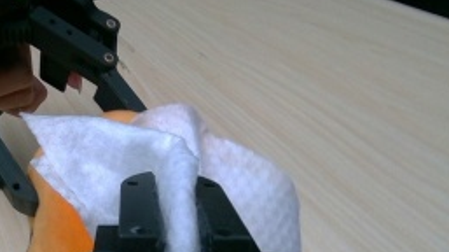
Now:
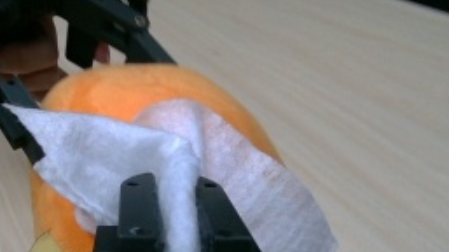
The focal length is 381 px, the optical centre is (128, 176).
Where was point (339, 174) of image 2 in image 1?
[320, 181]
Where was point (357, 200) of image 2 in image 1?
[336, 209]
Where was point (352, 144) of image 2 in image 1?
[334, 150]
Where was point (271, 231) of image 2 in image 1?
out of view
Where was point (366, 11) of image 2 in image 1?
[356, 11]
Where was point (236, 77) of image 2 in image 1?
[220, 79]
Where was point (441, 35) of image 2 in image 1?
[431, 37]
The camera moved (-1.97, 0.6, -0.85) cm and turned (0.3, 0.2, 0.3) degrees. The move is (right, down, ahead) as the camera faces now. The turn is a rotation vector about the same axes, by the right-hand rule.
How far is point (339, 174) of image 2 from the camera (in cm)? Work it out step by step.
Same point in image 1: (320, 181)
Lens distortion: small
Without the rotation = (320, 181) rotated by (-0.3, -0.2, -0.3) degrees = (318, 182)
Shift in x = 318 − 339 = -21 px
Pixels from centre = 318 − 128 = 190 px
Depth = (focal length × move right − pixels from centre × move ahead) ÷ shift = (381 × (-1.97) − 190 × (-0.85)) ÷ (-21) = (-750.57 − (-161.5)) ÷ (-21) = -589.07 ÷ (-21) = 28.1 cm
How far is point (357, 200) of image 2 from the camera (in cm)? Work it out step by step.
Same point in image 1: (336, 209)
Lens distortion: small
Without the rotation = (336, 209) rotated by (-0.3, -0.2, -0.3) degrees = (335, 210)
Shift in x = 335 − 357 = -22 px
Pixels from centre = 335 − 128 = 207 px
Depth = (focal length × move right − pixels from centre × move ahead) ÷ shift = (381 × (-1.97) − 207 × (-0.85)) ÷ (-22) = (-750.57 − (-175.95)) ÷ (-22) = -574.62 ÷ (-22) = 26.1 cm
